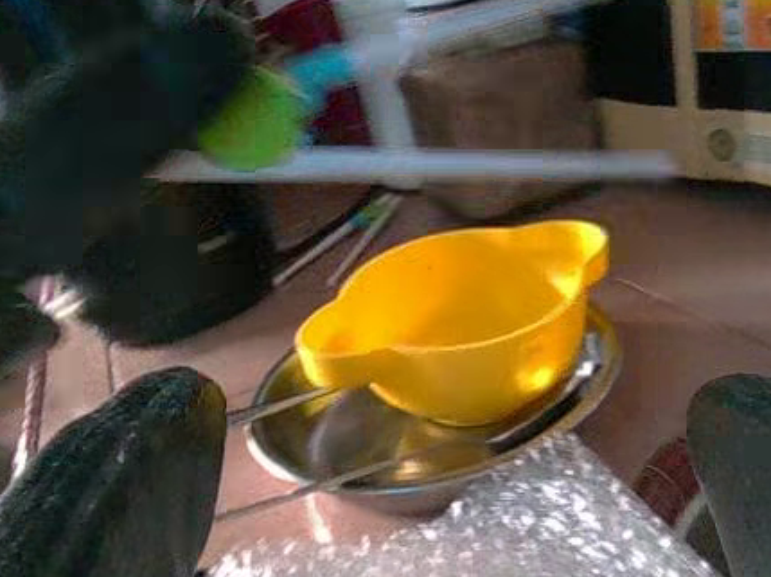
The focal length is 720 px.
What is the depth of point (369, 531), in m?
0.241
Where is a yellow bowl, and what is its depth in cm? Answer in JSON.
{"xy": [457, 324], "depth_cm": 35.1}
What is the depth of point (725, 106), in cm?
40.0
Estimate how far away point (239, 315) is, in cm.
49.3
